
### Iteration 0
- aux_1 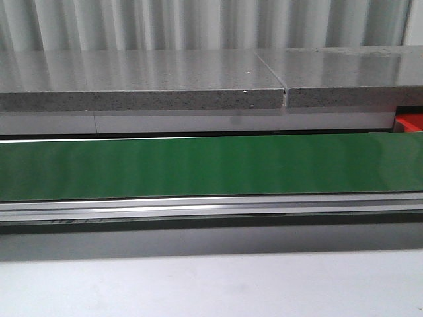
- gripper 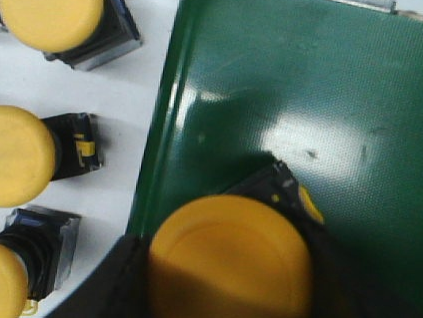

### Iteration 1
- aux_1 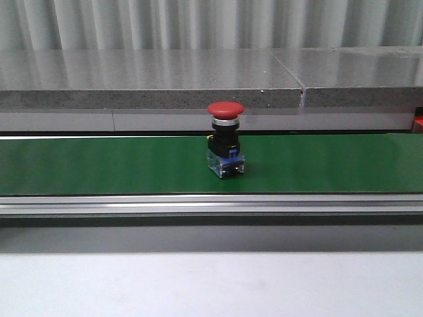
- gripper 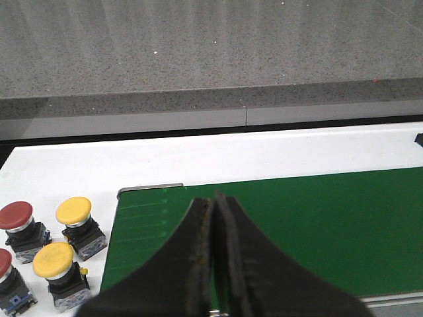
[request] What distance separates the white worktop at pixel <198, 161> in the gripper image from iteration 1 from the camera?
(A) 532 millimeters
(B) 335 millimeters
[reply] (A)
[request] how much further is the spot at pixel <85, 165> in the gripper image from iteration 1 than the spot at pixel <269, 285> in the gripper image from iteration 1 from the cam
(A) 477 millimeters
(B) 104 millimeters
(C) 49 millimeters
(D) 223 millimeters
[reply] (A)
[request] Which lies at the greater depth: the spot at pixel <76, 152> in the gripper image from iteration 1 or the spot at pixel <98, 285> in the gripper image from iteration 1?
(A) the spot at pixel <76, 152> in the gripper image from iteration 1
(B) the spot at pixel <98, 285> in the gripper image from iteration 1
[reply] (A)
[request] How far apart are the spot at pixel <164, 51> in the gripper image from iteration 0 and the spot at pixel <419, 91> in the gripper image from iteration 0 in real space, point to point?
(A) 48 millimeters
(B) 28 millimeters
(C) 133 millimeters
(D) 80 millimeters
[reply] (C)
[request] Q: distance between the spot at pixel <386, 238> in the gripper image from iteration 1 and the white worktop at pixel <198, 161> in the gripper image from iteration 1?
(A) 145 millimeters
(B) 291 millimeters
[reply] (B)
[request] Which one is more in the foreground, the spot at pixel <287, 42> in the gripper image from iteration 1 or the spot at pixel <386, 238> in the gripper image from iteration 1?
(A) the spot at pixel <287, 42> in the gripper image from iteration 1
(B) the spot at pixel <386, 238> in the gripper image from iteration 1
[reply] (B)
